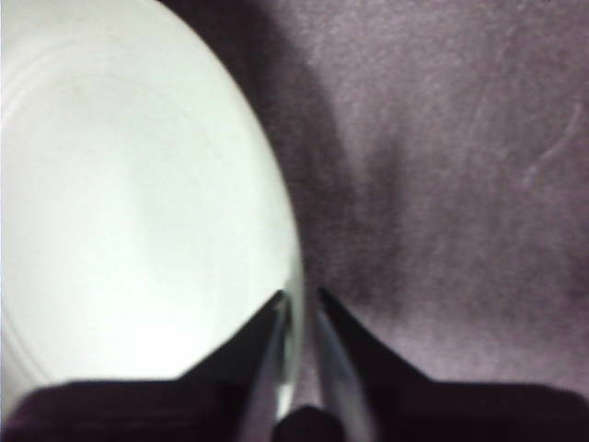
Question: How long would a straight line from the spot at pixel (x=69, y=97) to the spot at pixel (x=508, y=22) be?
A. 4.0 centimeters
B. 2.0 centimeters
C. 15.6 centimeters
D. 7.9 centimeters
Answer: C

Question: Say the depth of the spot at pixel (x=460, y=201).
A. 7.2 centimeters
B. 21.2 centimeters
C. 12.3 centimeters
Answer: C

Question: I'd like to know which is nearer the camera: the spot at pixel (x=508, y=22) or the spot at pixel (x=159, y=362).
A. the spot at pixel (x=508, y=22)
B. the spot at pixel (x=159, y=362)
Answer: A

Question: In this picture, how far from the camera is the spot at pixel (x=69, y=97)?
A. 28.1 centimeters
B. 16.4 centimeters
C. 9.5 centimeters
Answer: B

Question: How far from the camera would you say the spot at pixel (x=307, y=323) is?
A. 14.8 centimeters
B. 21.6 centimeters
C. 31.4 centimeters
D. 10.2 centimeters
Answer: A

